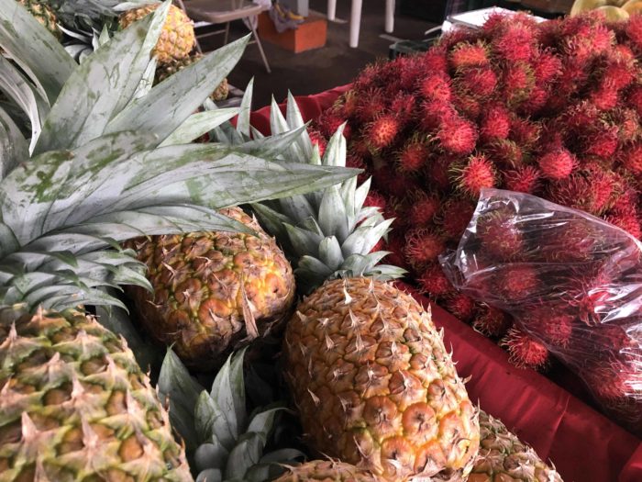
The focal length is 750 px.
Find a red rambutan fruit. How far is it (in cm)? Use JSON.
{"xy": [500, 234], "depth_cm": 71.7}
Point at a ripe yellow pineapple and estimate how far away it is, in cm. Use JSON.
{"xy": [212, 290], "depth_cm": 56.2}
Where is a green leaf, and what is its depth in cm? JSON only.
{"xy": [178, 95], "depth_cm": 47.4}
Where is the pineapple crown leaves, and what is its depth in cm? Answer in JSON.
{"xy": [326, 216], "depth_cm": 63.9}
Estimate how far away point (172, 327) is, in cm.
56.8
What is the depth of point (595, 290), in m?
0.66
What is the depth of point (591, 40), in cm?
82.8
